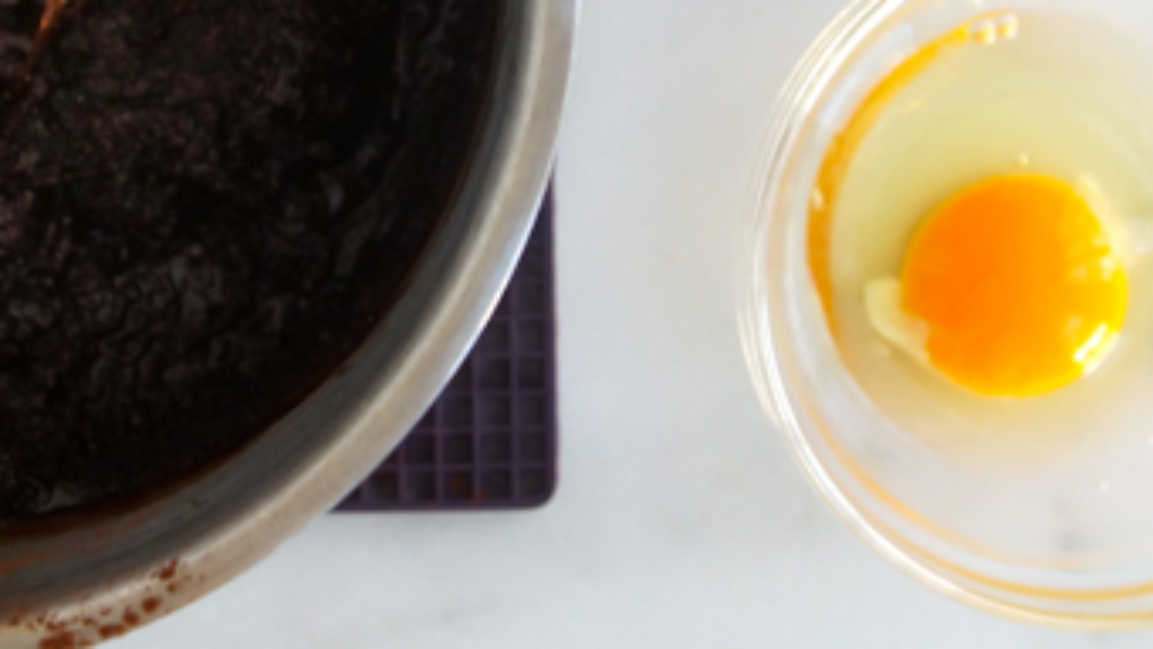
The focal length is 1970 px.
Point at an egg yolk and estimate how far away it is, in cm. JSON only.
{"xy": [1016, 285], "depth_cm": 34.1}
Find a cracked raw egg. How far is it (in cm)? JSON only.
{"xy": [999, 207], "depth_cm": 34.6}
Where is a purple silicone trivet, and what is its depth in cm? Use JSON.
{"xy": [519, 336], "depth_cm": 33.9}
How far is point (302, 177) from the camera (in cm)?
31.5
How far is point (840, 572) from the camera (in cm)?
35.8
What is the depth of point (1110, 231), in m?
0.355
